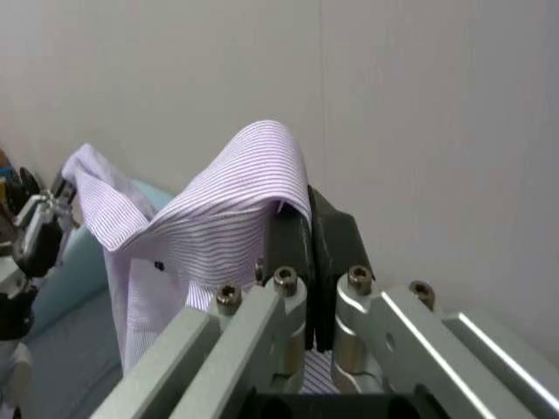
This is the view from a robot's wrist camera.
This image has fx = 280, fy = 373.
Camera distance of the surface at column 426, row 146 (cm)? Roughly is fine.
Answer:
It's about 61 centimetres away.
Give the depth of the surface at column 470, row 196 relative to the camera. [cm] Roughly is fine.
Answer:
That's 59 centimetres.
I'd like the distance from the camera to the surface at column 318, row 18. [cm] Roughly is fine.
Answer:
Roughly 65 centimetres from the viewpoint.
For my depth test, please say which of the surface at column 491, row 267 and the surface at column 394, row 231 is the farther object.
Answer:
The surface at column 394, row 231 is further.
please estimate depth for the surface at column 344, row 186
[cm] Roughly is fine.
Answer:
It's about 77 centimetres away.
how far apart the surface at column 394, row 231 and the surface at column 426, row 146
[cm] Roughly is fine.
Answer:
roughly 19 centimetres
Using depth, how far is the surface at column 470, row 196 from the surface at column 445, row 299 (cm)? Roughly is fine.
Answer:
My estimate is 22 centimetres.
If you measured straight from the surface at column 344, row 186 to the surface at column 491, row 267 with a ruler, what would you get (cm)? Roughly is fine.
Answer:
The distance is about 35 centimetres.
